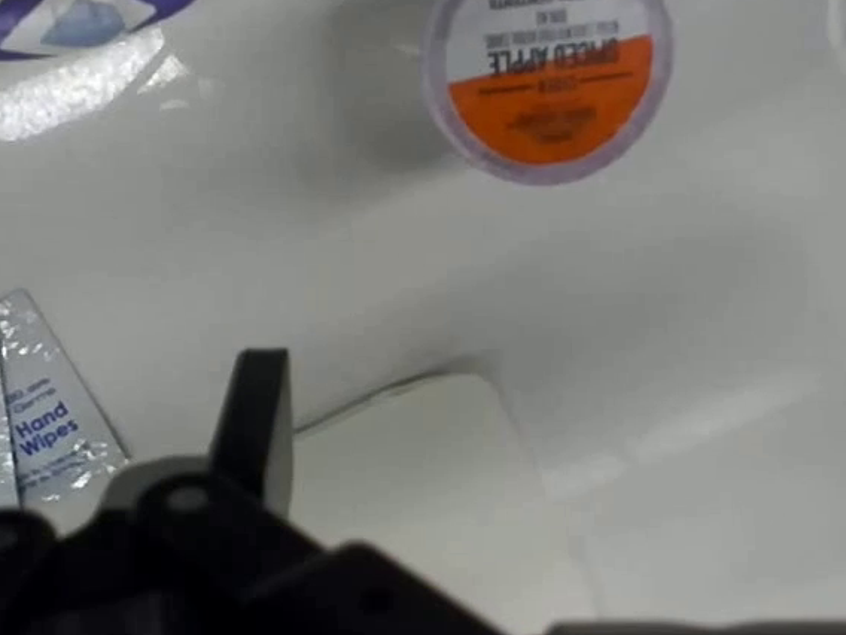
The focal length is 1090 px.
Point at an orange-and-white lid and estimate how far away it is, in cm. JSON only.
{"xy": [550, 33], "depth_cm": 20.9}
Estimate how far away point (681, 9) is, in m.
0.26
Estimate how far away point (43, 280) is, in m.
0.26
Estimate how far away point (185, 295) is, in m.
0.26
